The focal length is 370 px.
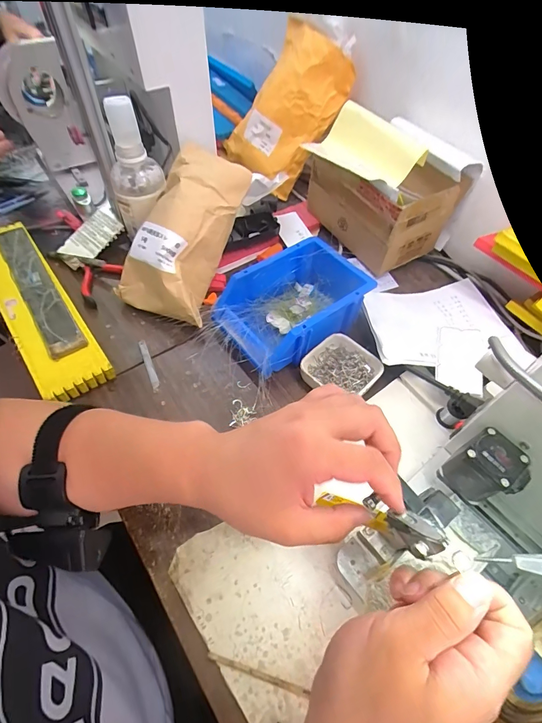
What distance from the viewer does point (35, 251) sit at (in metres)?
0.548

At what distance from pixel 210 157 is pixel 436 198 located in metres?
0.304

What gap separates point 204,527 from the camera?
36.9 centimetres

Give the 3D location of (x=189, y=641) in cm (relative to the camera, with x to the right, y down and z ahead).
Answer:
(-7.0, 24.0, 31.4)

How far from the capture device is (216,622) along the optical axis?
325 mm

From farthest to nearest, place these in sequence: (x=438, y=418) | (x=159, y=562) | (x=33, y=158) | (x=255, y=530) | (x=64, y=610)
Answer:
(x=33, y=158), (x=438, y=418), (x=159, y=562), (x=64, y=610), (x=255, y=530)

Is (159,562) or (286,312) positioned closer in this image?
(159,562)

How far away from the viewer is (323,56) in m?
0.575

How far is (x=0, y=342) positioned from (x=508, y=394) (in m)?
0.904

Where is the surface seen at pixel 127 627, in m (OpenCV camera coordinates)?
(-0.138, 0.257, 0.356)

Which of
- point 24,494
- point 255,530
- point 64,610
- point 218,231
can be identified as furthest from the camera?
point 218,231

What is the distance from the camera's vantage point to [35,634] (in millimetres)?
253

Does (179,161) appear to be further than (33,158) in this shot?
No

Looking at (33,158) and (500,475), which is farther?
(33,158)

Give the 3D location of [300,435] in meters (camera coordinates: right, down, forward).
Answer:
(0.018, 0.046, 0.228)

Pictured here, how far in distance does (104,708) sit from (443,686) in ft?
0.807

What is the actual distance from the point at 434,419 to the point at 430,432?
1.8 centimetres

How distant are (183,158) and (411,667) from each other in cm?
54.1

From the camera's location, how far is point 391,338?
0.485 meters

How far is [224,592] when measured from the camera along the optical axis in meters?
0.337

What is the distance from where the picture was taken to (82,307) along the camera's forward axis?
525 millimetres

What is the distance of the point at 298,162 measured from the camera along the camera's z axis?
25.75 inches

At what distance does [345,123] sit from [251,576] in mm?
594
